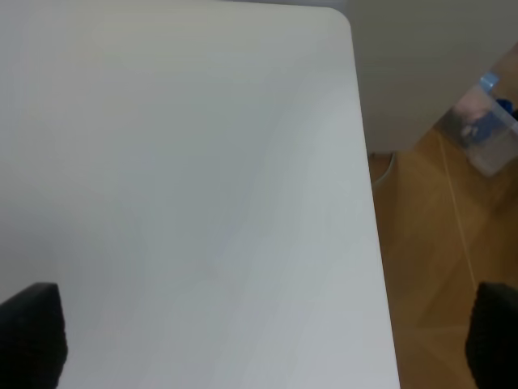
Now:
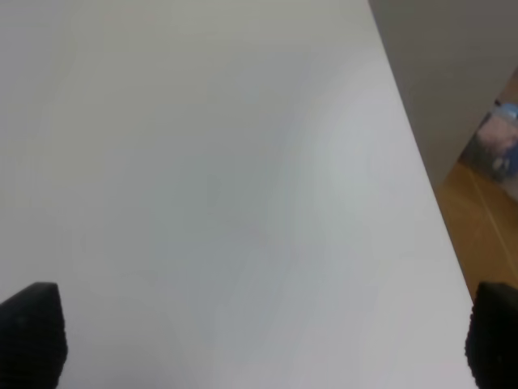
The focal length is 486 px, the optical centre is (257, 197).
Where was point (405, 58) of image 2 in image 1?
[390, 55]
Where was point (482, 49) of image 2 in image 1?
[466, 51]
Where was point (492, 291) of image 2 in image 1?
on the gripper
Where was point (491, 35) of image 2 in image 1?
[477, 41]
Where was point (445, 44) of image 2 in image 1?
[431, 46]
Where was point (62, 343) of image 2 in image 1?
on the gripper
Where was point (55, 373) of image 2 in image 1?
on the gripper
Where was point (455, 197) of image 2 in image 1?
[421, 160]
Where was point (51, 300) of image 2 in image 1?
on the gripper
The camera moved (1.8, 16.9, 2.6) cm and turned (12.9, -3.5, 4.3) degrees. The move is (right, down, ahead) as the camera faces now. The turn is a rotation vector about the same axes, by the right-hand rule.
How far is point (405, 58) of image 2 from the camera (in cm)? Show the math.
Same point in image 1: (390, 55)
Lens distortion: small
With the camera's turn undone = (390, 55) rotated by (-12.9, 3.5, -4.3) degrees = (410, 156)
Shift in y = 156 - 58 = 98 px
Pixels from centre = 156 - 197 = -41 px
Depth = (focal length × move down - pixels from centre × move ahead) / shift = (486 × 16.9 - (-41) × 2.6) / 98 = (8213.4 - (-106.6)) / 98 = 8320 / 98 = 84.9 cm
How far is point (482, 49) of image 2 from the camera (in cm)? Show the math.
Same point in image 1: (466, 51)
Lens distortion: small
With the camera's turn undone = (466, 51) rotated by (-12.9, 3.5, -4.3) degrees = (485, 146)
Shift in y = 146 - 49 = 97 px
Pixels from centre = 146 - 197 = -51 px
Depth = (focal length × move down - pixels from centre × move ahead) / shift = (486 × 16.9 - (-51) × 2.6) / 97 = (8213.4 - (-132.6)) / 97 = 8346 / 97 = 86.0 cm
